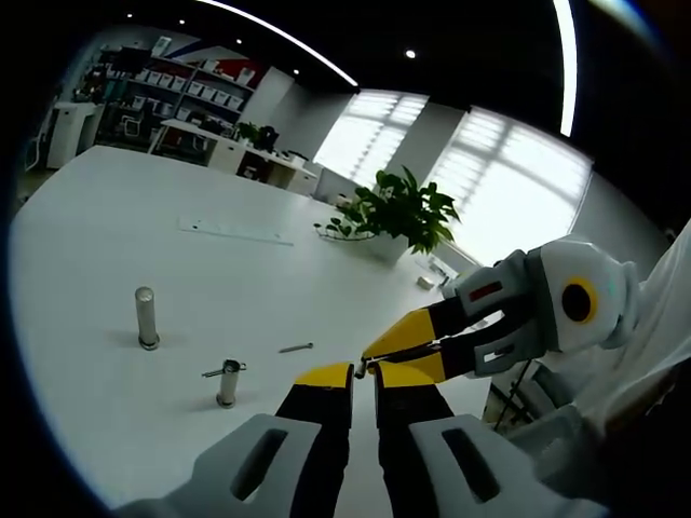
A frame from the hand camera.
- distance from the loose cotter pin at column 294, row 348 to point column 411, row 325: 20.1 cm
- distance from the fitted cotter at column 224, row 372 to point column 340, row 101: 519.2 cm
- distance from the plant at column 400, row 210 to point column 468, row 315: 70.9 cm
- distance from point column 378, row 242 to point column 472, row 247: 183.4 cm
